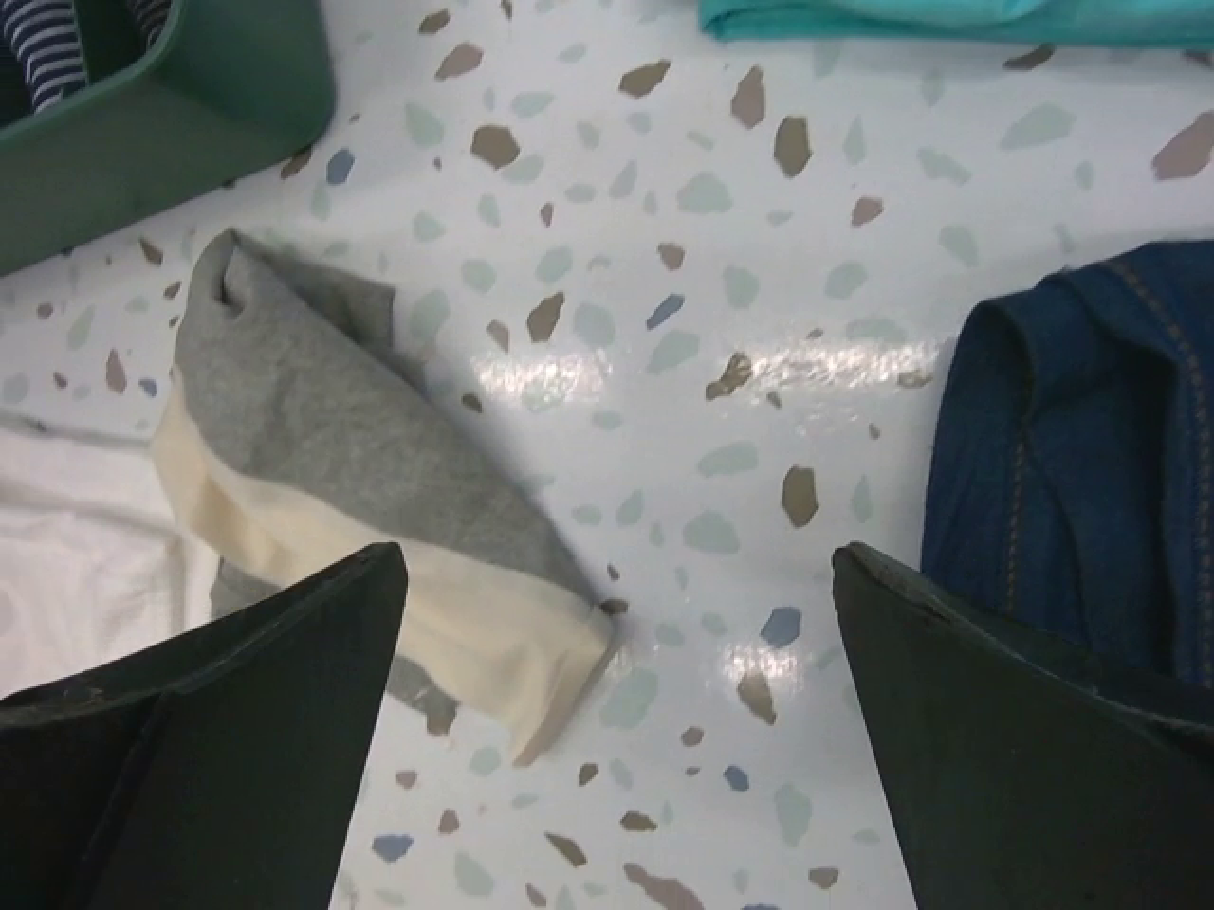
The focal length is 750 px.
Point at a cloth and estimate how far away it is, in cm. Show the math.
Pixel: (296, 446)
Edge pixels: (178, 336), (611, 634)
Span in pixels = sqrt((611 - 178)^2 + (634 - 336)^2) = 526 px
True span ≈ 19.2 cm
Distance = focal length * true span / span in pixels = 750 * 19.2 / 526 = 27.4 cm
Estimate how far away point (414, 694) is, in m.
0.298
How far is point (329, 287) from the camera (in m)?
0.303
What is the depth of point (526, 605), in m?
0.262
